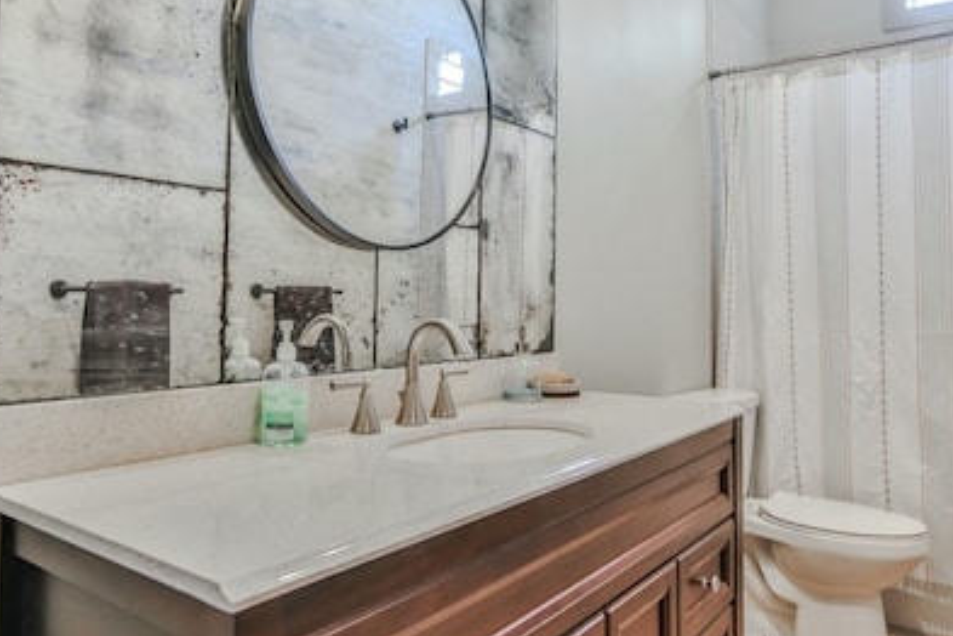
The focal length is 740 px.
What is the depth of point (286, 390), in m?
1.138
